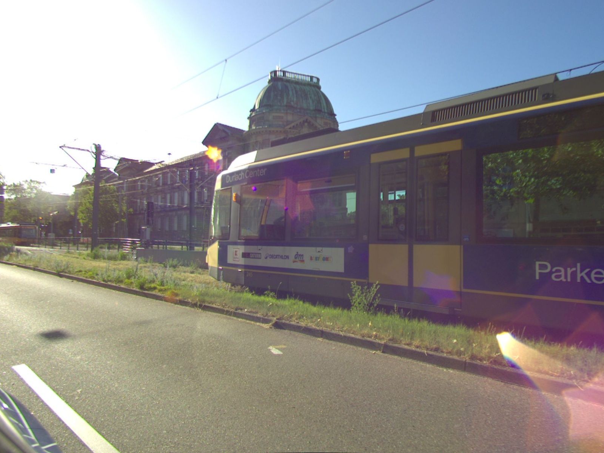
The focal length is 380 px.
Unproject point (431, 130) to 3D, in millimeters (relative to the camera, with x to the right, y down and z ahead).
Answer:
(1944, -1389, 5535)

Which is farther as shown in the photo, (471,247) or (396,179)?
(396,179)

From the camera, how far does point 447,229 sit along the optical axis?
5.31m

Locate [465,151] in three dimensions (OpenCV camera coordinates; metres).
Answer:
(2.28, -1.02, 5.16)

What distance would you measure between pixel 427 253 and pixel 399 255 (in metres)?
0.47

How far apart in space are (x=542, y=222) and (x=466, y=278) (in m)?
1.18

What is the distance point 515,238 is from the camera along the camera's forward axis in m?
4.66

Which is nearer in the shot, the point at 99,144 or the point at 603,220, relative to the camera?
the point at 603,220

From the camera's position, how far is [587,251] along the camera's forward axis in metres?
4.14

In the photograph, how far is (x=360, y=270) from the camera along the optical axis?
6.30m

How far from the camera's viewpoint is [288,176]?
7694 millimetres

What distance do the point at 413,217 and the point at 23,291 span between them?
9.94 meters

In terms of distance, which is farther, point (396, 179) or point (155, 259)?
point (155, 259)

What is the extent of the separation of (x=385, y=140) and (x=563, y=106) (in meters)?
2.46

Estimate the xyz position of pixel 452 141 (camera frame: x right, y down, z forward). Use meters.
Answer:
(2.15, -1.18, 5.28)

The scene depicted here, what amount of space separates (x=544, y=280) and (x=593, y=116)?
75.8 inches

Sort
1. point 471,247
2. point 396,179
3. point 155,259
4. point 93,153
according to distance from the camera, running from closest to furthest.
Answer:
point 471,247
point 396,179
point 155,259
point 93,153

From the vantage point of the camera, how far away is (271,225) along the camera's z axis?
7834 mm

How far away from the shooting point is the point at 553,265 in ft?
14.2

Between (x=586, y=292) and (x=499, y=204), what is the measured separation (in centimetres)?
137

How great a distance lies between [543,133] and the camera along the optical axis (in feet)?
14.9

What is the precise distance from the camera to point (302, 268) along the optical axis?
7182 millimetres

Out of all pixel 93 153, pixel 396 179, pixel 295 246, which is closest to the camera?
pixel 295 246
